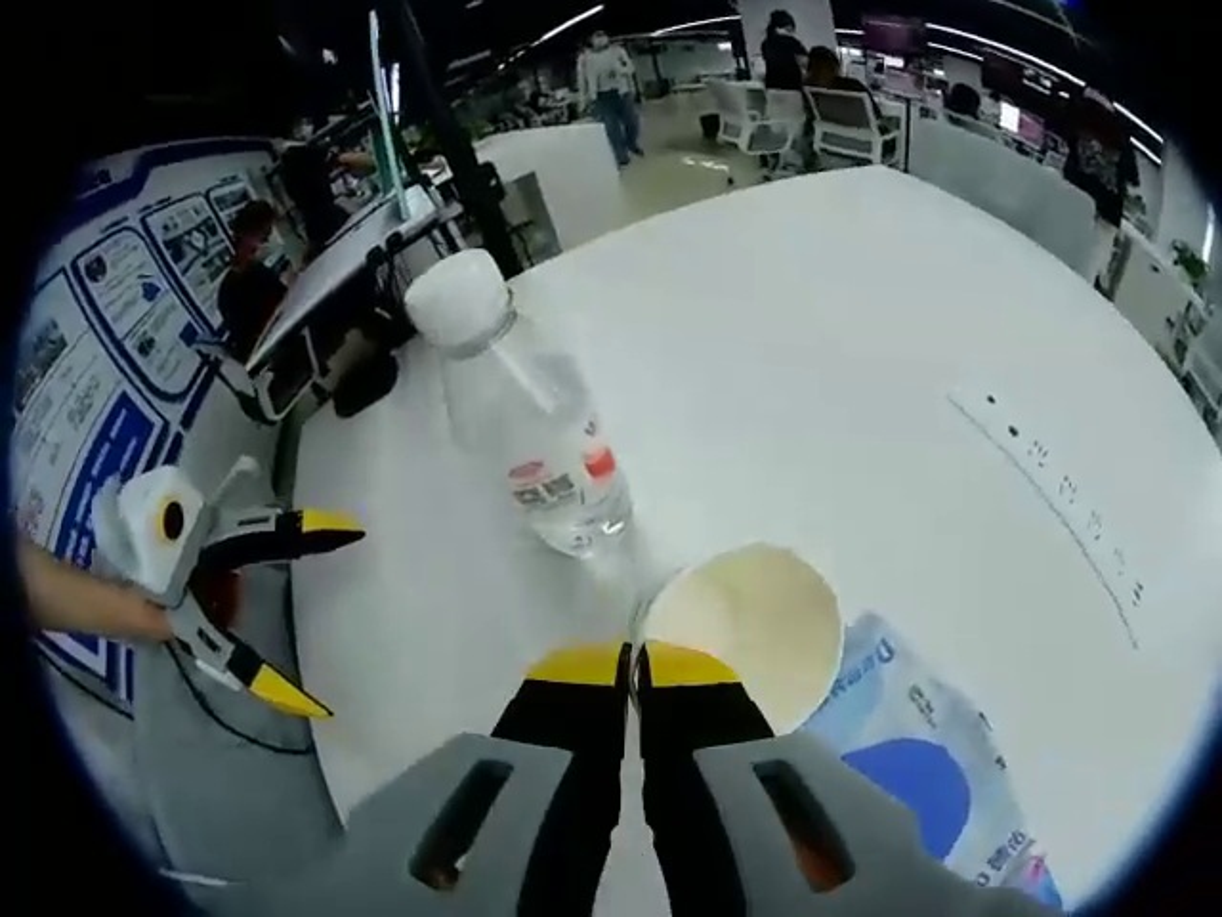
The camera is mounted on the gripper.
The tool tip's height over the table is 8.1 centimeters.
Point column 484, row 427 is 12.5 centimeters above the table.
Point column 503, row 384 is 13.7 centimeters above the table.
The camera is 21.8 centimeters above the table.
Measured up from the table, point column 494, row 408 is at 13.1 centimeters.
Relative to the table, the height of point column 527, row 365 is 13.8 centimeters.
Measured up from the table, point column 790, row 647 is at 8.9 centimeters.
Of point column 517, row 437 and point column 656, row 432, point column 517, row 437 is higher.
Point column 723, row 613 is 9.6 centimeters above the table.
